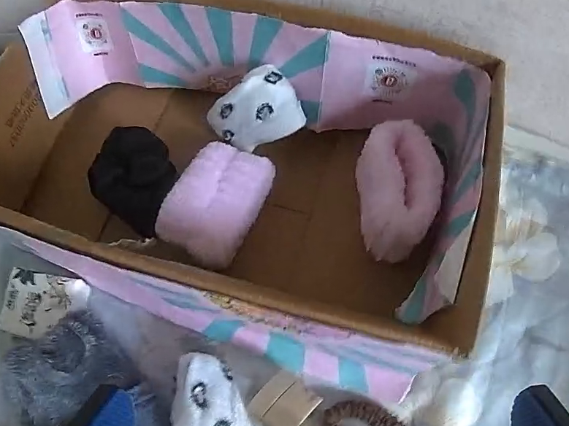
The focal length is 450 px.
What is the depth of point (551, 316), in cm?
26.9
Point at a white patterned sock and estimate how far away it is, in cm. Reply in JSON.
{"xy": [256, 111], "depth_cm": 26.2}
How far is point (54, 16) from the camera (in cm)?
24.4
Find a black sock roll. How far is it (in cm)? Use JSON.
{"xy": [131, 180], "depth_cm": 26.7}
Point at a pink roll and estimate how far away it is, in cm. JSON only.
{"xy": [219, 206], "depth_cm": 25.5}
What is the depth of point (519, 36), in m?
0.203
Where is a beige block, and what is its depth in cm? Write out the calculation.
Pixel: (285, 403)
Edges: (262, 385), (305, 422)
Size in pixels = sqrt((305 - 262)^2 + (422 - 385)^2) = 57 px
Physical size: about 3.0 cm
Distance from the camera = focal length * physical size / size in pixels = 450 * 3.0 / 57 = 23.7 cm
